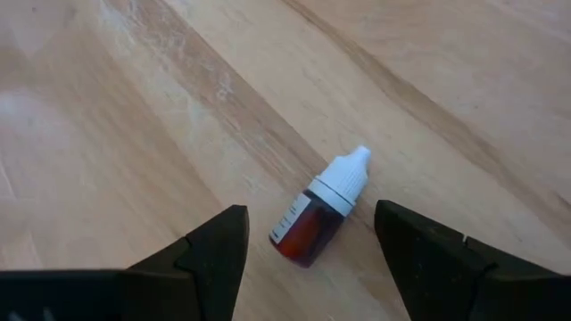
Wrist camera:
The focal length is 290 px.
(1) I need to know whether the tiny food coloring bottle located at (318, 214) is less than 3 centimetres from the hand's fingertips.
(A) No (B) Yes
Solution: (B) Yes
